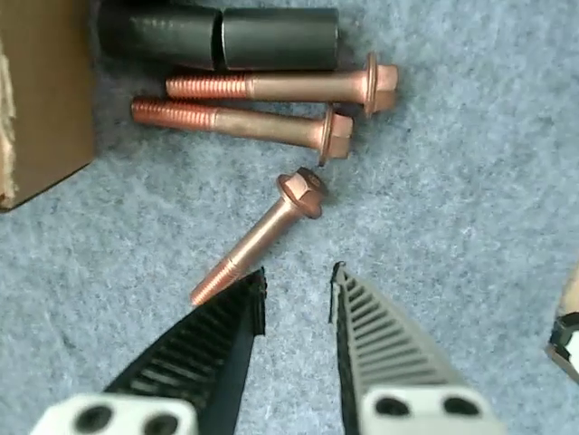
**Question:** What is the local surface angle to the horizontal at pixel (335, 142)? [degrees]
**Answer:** 6

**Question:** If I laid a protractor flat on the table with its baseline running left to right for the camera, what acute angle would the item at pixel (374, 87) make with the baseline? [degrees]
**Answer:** 7

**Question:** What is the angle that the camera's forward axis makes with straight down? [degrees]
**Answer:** 24

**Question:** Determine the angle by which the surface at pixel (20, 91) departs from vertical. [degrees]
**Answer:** 5

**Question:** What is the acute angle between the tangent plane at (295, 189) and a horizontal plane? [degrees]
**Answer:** 15

